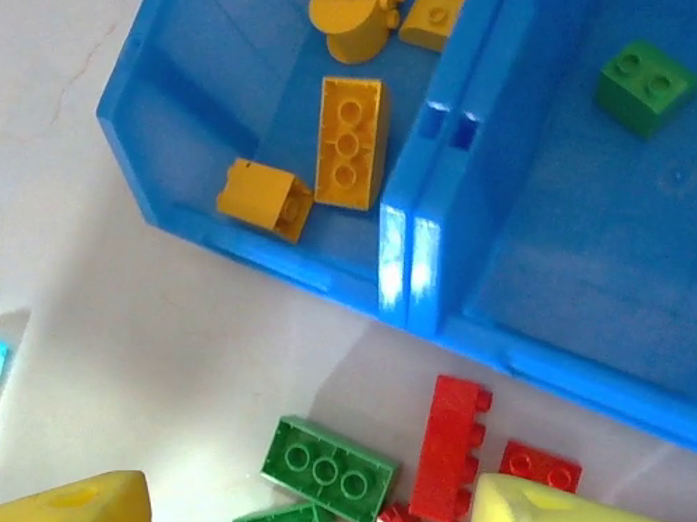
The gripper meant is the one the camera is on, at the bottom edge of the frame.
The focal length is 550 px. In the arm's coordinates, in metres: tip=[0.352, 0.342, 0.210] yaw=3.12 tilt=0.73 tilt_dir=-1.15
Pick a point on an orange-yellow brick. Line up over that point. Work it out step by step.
Orange-yellow brick: pixel (355, 113)
Where the gripper would land: (442, 440)
Error right in the picture ≈ -0.039 m
Error up in the picture ≈ 0.165 m
Picture right, in the arm's axes = (cos(yaw), sin(yaw)) = (cos(3.12), sin(3.12)) = (-1.000, 0.022)
Picture up, in the arm's axes = (-sin(yaw), cos(yaw)) = (-0.022, -1.000)
Move = error right × picture right + error up × picture up = -0.039 × (-1.000, 0.022) + 0.165 × (-0.022, -1.000) = (0.035, -0.166) m
New position = tip + move = (0.352, 0.342) + (0.035, -0.166) = (0.387, 0.176) m
Length of the move = √(0.035² + (-0.166)²) = 0.170 m
Lined up before moving (within 0.02 m)? 0.170 ≥ 0.02, so no
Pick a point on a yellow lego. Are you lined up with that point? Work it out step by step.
Yellow lego: pixel (355, 2)
Where the gripper would land: (442, 440)
Error right in the picture ≈ -0.035 m
Error up in the picture ≈ 0.223 m
Picture right, in the arm's axes = (cos(yaw), sin(yaw)) = (cos(3.12), sin(3.12)) = (-1.000, 0.022)
Picture up, in the arm's axes = (-sin(yaw), cos(yaw)) = (-0.022, -1.000)
Move = error right × picture right + error up × picture up = -0.035 × (-1.000, 0.022) + 0.223 × (-0.022, -1.000) = (0.030, -0.224) m
New position = tip + move = (0.352, 0.342) + (0.030, -0.224) = (0.382, 0.118) m
Length of the move = √(0.030² + (-0.224)²) = 0.226 m
Lined up (within 0.02 m)? 0.226 ≥ 0.02, so no
